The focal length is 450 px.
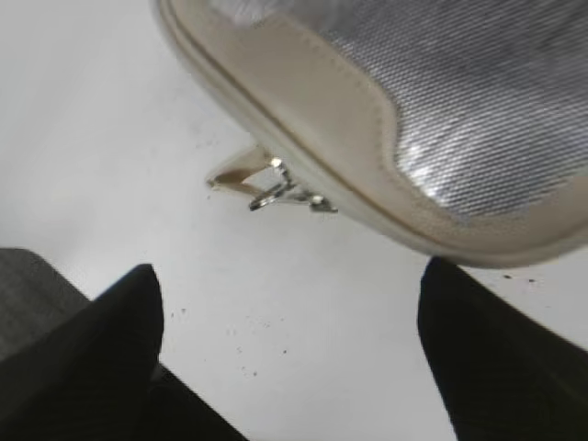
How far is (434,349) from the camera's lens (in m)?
0.11

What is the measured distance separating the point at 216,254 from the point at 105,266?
0.297 feet

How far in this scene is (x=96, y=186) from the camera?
32.8 centimetres

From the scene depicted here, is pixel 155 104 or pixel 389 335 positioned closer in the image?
pixel 389 335

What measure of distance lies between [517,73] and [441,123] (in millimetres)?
19

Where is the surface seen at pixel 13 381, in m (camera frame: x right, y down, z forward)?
(-0.044, 0.027, 0.070)

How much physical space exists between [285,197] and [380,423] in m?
0.14

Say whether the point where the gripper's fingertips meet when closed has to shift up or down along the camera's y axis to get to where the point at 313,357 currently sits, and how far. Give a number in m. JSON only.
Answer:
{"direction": "down", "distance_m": 0.065}

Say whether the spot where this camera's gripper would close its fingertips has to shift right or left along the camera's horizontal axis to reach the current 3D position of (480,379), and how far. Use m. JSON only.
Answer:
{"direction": "right", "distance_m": 0.037}

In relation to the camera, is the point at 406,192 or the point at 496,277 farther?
the point at 496,277

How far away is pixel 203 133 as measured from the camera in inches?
11.97

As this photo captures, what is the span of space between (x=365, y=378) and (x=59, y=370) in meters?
0.21

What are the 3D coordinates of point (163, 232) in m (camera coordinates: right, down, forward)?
(-0.090, 0.020, 0.306)

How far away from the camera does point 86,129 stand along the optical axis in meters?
0.34

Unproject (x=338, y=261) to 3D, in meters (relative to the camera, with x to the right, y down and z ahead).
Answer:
(0.025, 0.034, 0.263)

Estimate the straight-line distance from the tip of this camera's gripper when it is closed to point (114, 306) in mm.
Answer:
46

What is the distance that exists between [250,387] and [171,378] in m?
0.06

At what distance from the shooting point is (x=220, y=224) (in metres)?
0.29

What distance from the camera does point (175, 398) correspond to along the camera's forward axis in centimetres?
29.9

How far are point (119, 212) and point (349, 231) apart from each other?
166 millimetres

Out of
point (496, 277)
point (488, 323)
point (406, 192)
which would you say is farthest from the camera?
point (496, 277)

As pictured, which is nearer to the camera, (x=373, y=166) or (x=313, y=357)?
(x=373, y=166)

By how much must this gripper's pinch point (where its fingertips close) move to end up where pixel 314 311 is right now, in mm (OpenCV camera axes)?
(12, 38, 144)

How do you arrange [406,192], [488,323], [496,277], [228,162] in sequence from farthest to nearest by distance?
[228,162] → [496,277] → [406,192] → [488,323]

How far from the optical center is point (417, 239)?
116 mm

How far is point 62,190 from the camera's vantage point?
0.34 meters

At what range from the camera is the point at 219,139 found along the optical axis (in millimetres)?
300
